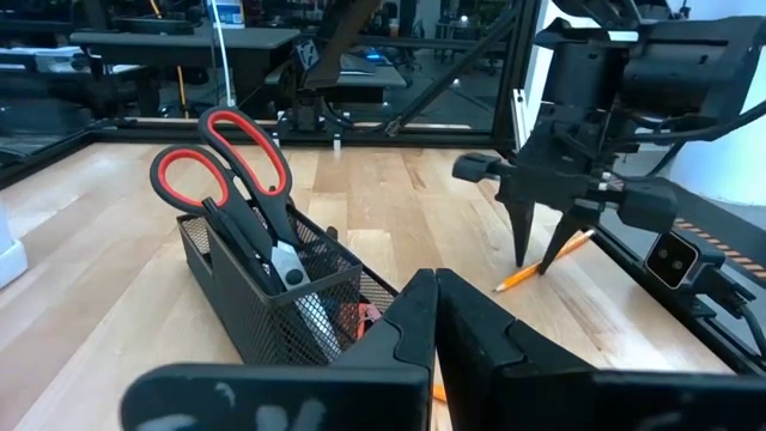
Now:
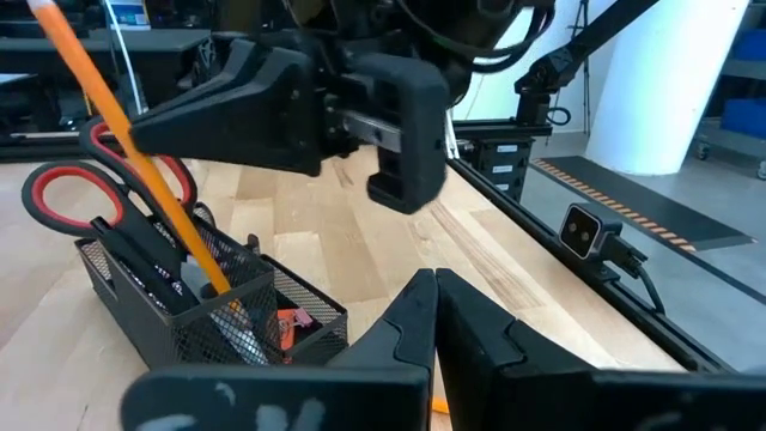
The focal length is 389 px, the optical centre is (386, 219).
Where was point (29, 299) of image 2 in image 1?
[135, 265]
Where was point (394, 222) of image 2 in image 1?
[466, 229]
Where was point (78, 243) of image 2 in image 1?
[180, 219]
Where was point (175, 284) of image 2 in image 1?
[264, 265]
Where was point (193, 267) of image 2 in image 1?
[282, 252]
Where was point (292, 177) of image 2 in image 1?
[366, 176]
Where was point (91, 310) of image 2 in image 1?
[184, 281]
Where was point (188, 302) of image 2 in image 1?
[277, 284]
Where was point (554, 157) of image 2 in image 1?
[636, 176]
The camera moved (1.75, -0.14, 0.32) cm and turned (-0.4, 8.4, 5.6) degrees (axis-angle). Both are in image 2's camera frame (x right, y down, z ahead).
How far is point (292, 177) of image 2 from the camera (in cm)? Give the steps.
Match in image 1: (366, 176)
Lens distortion: small
Corrected for the turn = (366, 176) rotated by (0.4, -8.4, -5.6) degrees = (304, 177)
Parallax in x = 304 - 292 = 12 px
Pixels from centre = 304 - 386 = -82 px
Depth = (focal length * move right - pixels from centre * move ahead) / parallax = (389 * 1.75 - (-82) * 0.32) / 12 = (680.75 - (-26.24)) / 12 = 706.99 / 12 = 58.9 cm
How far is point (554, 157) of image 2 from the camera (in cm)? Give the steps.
Match in image 1: (636, 176)
Lens distortion: small
Corrected for the turn = (636, 176) rotated by (0.4, -8.4, -5.6) degrees = (557, 157)
Parallax in x = 557 - 554 = 3 px, too small to triangulate
Depth: about 354.0 cm
